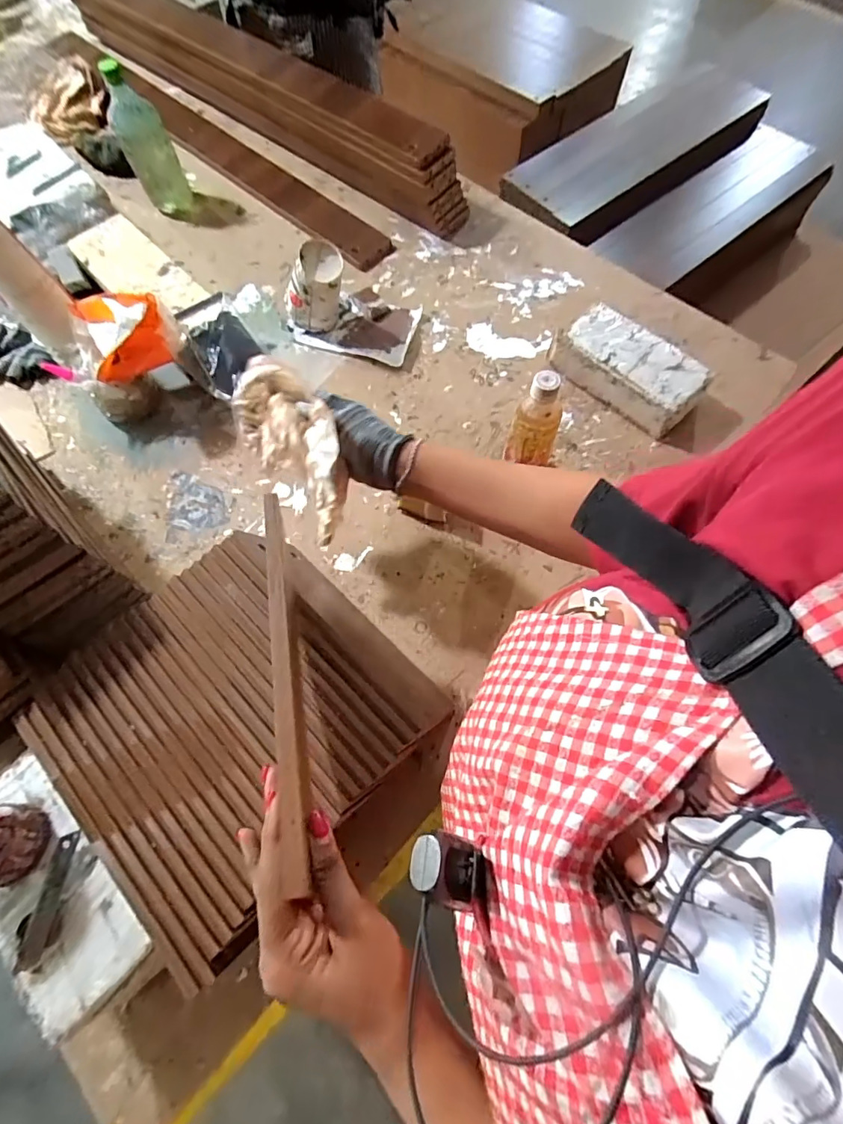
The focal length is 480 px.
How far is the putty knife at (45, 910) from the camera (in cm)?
40.4
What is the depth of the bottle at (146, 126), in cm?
82.4
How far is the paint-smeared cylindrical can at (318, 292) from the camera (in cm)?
73.5
